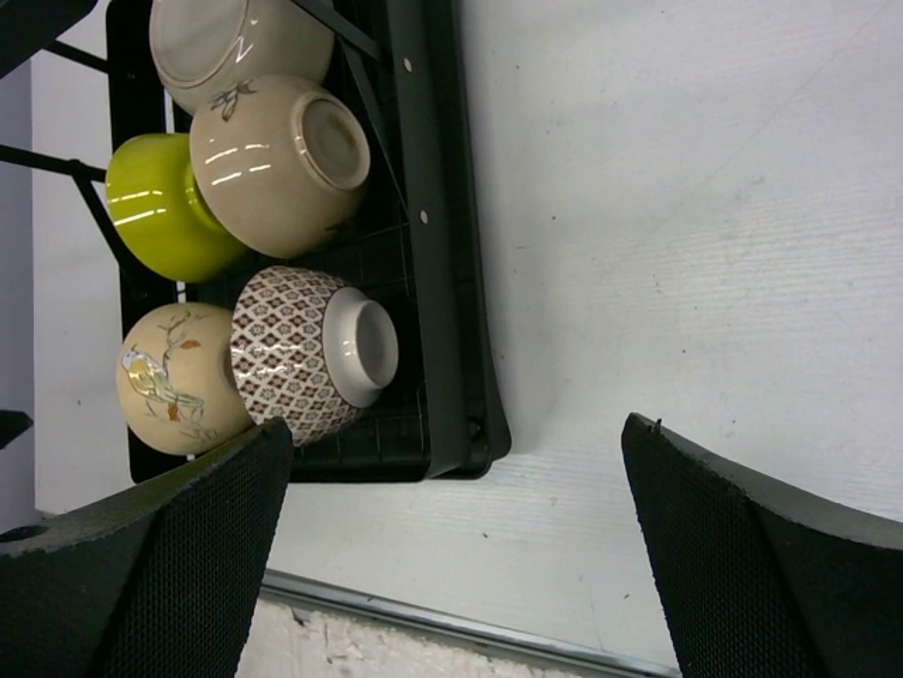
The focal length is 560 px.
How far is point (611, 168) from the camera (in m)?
0.361
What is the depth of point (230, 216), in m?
0.330
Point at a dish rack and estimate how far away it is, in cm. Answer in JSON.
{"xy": [440, 302], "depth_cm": 33.9}
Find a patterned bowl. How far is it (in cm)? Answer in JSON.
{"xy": [315, 346], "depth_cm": 31.0}
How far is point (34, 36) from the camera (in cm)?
18.4
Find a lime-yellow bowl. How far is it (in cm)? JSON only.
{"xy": [164, 222], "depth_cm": 38.0}
